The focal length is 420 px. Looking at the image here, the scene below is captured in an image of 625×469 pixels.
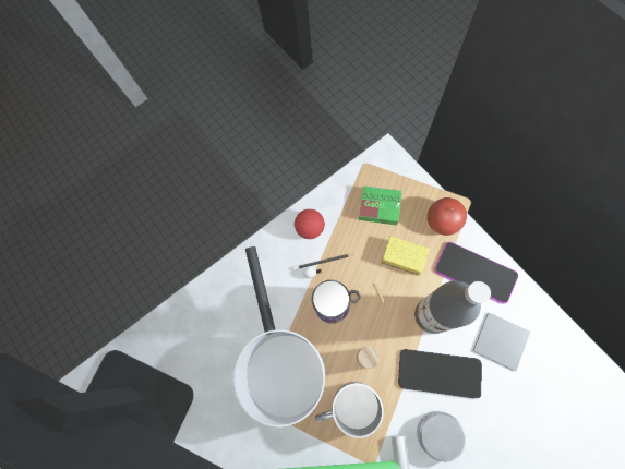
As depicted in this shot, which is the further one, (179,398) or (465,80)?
(465,80)

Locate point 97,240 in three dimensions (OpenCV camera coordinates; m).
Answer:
(-0.927, 0.026, 1.766)

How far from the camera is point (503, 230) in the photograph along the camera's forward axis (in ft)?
4.104

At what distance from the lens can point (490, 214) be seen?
4.111 ft

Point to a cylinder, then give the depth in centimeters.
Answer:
[368, 358], 79.0 centimeters

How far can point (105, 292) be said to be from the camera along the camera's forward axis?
5.561 ft

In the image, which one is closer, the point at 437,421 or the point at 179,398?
the point at 437,421

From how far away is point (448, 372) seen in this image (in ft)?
2.719

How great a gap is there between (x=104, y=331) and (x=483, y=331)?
1444 mm

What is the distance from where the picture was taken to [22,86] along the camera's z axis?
203.3 cm

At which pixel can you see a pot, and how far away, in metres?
[276, 367], 0.856 metres

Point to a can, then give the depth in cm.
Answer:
(331, 301), 78.3 cm

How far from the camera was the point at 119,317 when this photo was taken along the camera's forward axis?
5.447 feet

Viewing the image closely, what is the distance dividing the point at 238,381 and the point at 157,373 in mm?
200

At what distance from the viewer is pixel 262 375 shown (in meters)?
0.852

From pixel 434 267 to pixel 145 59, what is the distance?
1824 millimetres

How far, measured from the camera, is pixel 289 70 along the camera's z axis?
1.954 meters

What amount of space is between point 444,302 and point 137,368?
637 millimetres

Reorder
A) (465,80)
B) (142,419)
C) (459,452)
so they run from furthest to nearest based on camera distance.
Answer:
1. (465,80)
2. (142,419)
3. (459,452)

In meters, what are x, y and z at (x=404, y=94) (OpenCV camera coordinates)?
(0.408, -0.625, 1.875)
